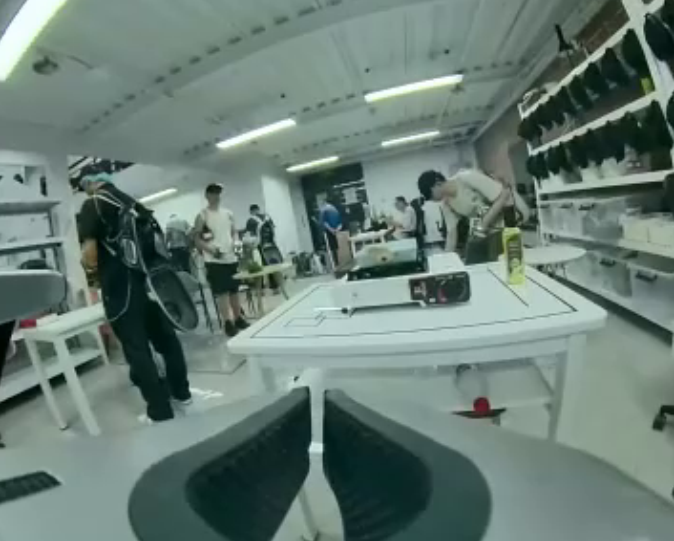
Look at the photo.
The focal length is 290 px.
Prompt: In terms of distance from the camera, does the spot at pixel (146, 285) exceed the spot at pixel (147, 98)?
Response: No.

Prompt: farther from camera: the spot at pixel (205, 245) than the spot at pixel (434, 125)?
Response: No.

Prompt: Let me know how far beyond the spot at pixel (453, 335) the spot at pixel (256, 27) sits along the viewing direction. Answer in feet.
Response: 5.1

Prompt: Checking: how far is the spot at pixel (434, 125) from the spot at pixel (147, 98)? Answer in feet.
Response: 15.4

